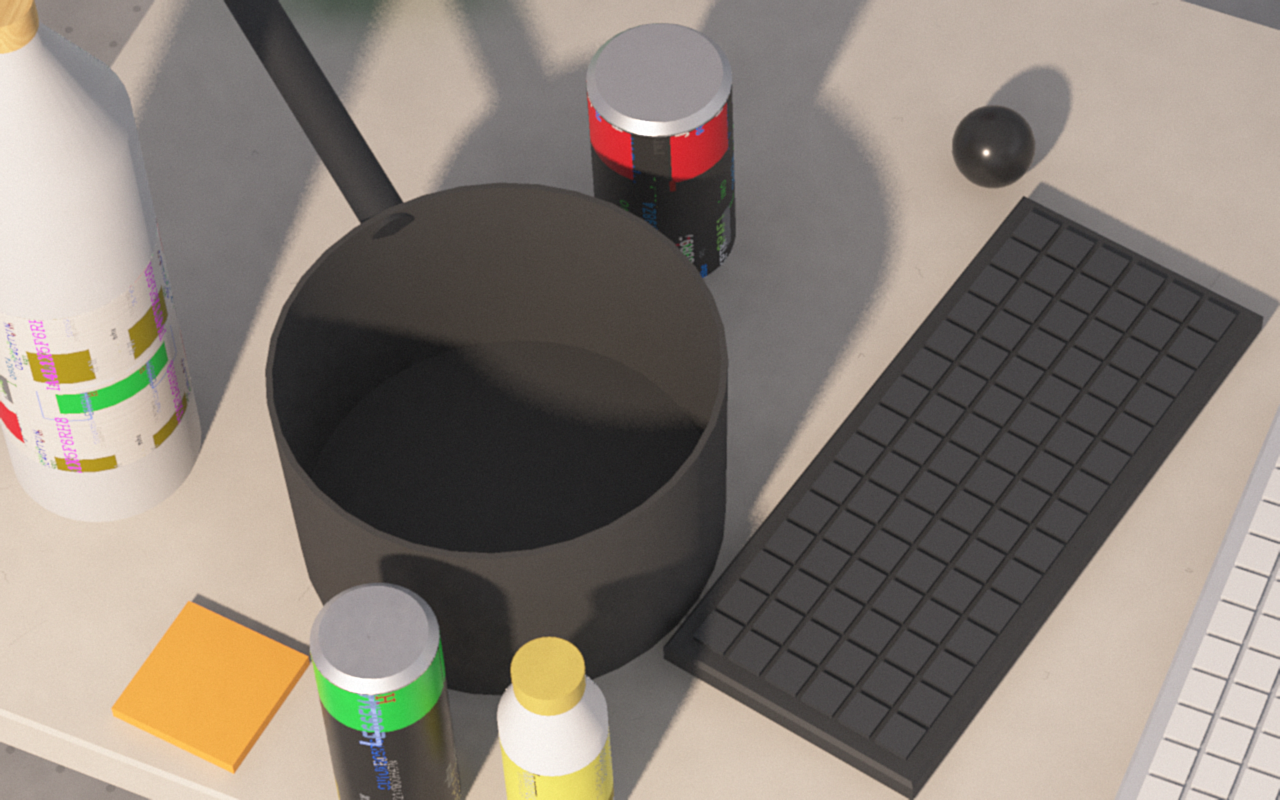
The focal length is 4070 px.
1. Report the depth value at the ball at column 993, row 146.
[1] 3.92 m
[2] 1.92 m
2
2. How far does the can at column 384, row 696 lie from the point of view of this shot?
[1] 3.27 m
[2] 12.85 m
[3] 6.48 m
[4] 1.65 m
4
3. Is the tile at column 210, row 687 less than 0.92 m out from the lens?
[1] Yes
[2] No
2
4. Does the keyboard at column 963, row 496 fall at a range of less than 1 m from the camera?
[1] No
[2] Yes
1
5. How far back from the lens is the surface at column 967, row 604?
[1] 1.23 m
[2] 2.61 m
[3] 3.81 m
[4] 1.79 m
4
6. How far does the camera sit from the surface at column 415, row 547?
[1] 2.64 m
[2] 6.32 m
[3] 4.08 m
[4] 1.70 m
4
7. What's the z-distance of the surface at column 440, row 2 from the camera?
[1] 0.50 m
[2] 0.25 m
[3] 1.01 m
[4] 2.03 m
4
